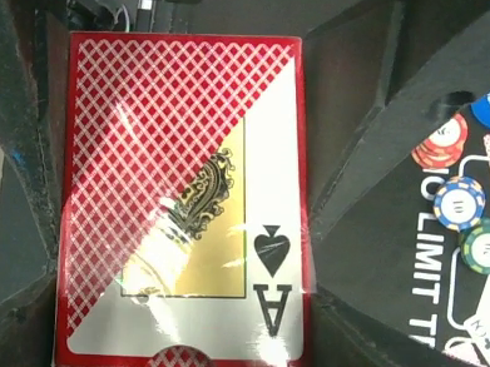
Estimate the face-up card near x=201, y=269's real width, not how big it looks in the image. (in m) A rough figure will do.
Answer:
0.06m.
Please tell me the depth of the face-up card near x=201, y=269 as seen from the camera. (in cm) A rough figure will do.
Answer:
12cm.
